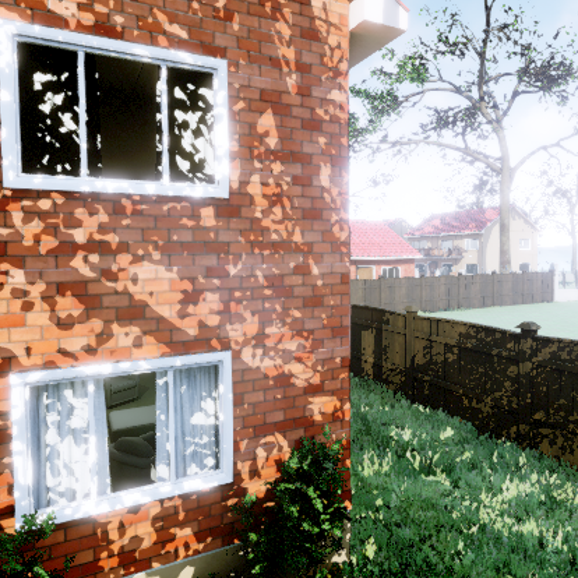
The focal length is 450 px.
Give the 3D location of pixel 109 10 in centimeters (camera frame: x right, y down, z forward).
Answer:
(-165, -257, 400)

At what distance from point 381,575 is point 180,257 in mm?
4336

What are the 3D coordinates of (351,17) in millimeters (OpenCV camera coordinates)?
(718, -3152, 5081)

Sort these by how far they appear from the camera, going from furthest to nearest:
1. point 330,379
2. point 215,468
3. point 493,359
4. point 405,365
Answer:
point 405,365
point 493,359
point 330,379
point 215,468

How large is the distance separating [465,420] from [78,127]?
937cm

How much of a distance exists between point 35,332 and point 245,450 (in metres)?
2.42

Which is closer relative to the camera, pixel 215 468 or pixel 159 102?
pixel 159 102

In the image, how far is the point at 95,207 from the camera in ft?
13.3

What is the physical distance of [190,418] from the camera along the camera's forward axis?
15.5 ft

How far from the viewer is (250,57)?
463cm

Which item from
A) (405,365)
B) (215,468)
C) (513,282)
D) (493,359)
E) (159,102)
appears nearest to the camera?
(159,102)

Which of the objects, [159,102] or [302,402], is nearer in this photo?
[159,102]

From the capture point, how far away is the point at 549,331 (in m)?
22.3

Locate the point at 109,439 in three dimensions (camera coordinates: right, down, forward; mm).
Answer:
(-3071, 2553, 7676)

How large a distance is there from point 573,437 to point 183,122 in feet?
26.5

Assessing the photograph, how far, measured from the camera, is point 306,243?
5.06 m

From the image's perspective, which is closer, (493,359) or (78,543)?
(78,543)

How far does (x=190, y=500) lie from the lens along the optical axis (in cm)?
466

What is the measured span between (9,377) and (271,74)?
12.8 feet

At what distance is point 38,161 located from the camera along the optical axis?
3969 millimetres

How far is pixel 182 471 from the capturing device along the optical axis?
4.75m

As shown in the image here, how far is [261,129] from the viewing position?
473 cm

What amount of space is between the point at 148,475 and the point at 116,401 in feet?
14.5
